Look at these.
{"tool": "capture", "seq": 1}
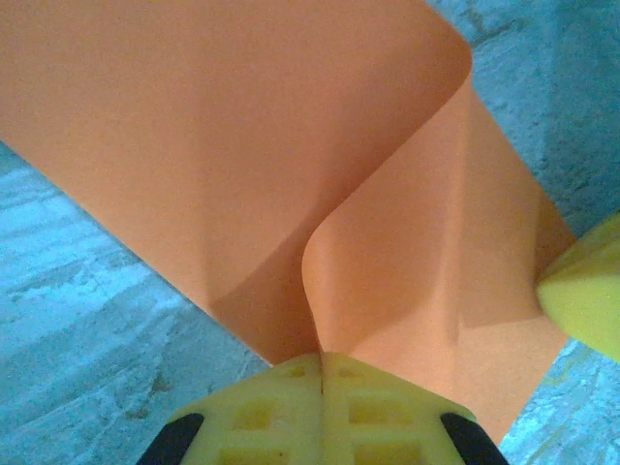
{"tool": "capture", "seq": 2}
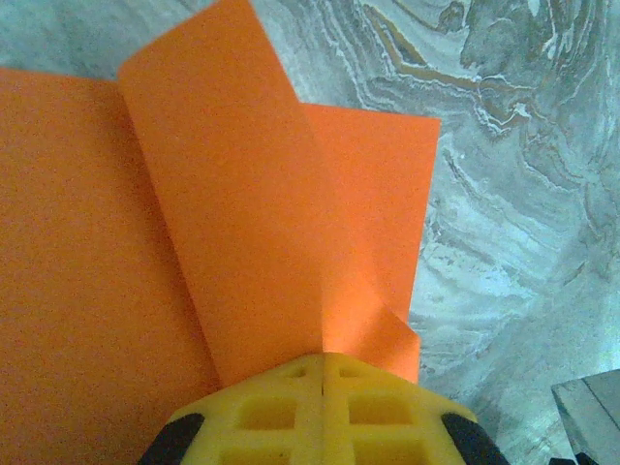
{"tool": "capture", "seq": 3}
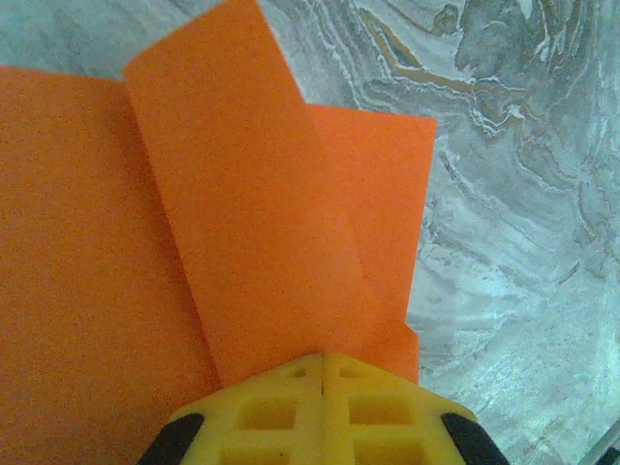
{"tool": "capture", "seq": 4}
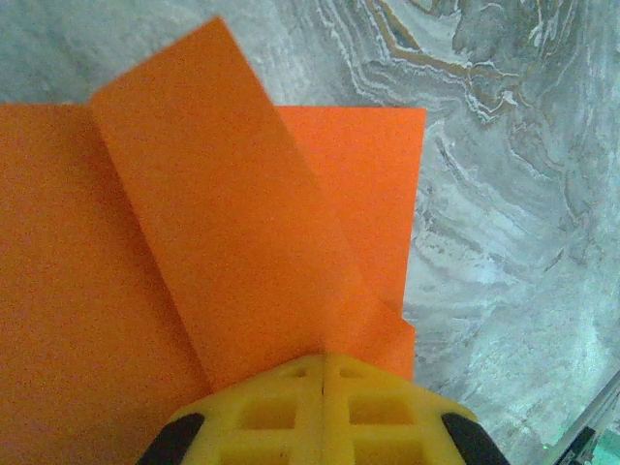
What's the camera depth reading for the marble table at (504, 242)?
5.8 inches
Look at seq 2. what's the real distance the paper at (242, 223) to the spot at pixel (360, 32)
1.8 inches
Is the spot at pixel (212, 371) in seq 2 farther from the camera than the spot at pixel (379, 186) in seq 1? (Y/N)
N
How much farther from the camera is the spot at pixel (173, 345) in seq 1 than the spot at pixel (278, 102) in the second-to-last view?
1.0 inches
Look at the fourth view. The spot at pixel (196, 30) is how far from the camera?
2.1 inches
